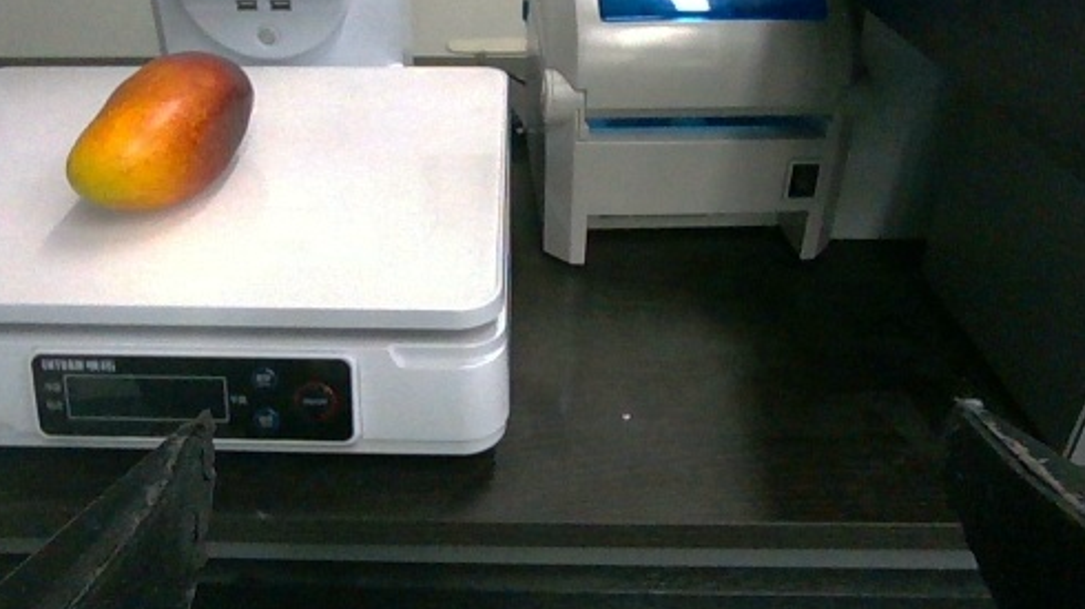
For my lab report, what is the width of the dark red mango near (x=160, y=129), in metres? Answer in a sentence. For the dark red mango near (x=160, y=129), the width is 0.060 metres.
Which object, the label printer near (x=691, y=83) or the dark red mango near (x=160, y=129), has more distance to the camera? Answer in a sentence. When the label printer near (x=691, y=83) and the dark red mango near (x=160, y=129) are compared by camera distance, the farther is the label printer.
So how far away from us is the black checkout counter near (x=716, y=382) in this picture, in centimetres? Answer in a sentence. The black checkout counter near (x=716, y=382) is at a depth of 45.0 centimetres.
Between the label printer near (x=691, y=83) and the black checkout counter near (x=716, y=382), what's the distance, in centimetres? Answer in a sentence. Measured in 3D, the distance from the label printer near (x=691, y=83) to the black checkout counter near (x=716, y=382) is 16.0 centimetres.
